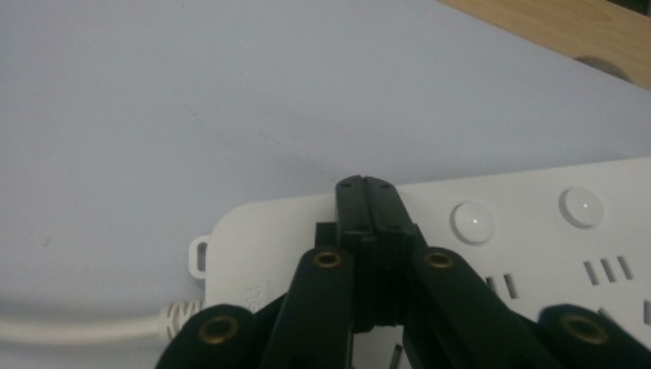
Q1. How far back from the lens is the strip at (528, 240)? I need it in millimeters. Roughly is fine. Reply in plain English.
A1. The distance between the camera and the strip at (528, 240) comes out to 118mm.

